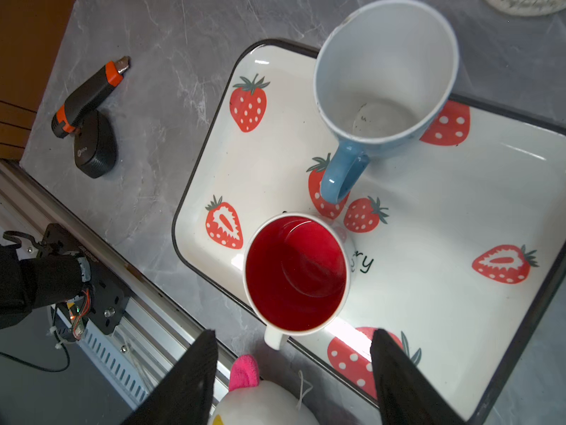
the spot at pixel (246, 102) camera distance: 28.9 cm
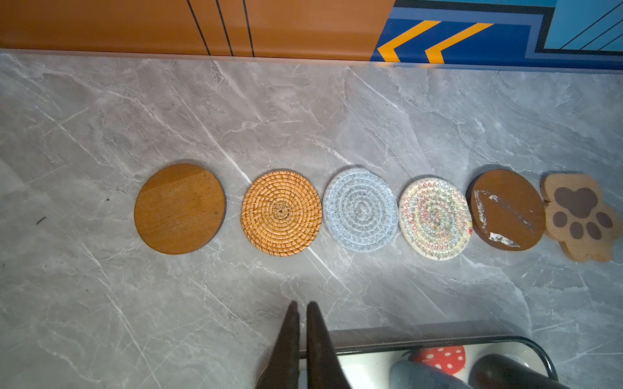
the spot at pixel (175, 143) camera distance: 30.8 cm
